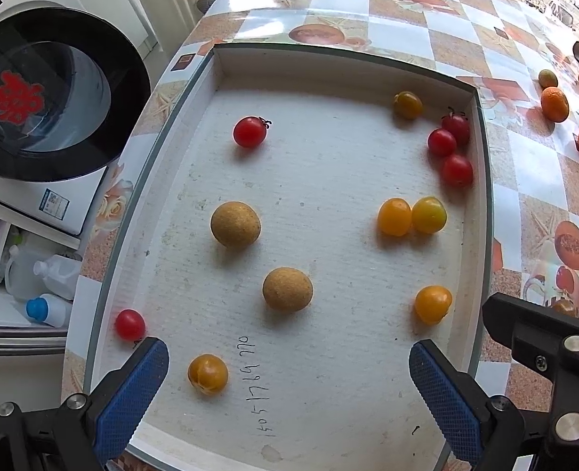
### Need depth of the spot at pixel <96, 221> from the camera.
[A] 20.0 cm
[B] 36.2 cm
[A]

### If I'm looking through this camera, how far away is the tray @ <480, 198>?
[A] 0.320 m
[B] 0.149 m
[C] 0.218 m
[B]

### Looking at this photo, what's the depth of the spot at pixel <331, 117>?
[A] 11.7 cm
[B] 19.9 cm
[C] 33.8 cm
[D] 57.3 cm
[B]

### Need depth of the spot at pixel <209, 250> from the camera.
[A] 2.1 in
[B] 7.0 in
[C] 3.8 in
[B]

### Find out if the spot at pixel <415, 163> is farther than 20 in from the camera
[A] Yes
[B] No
[B]

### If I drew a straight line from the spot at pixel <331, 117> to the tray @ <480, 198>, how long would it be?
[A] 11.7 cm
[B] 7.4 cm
[A]

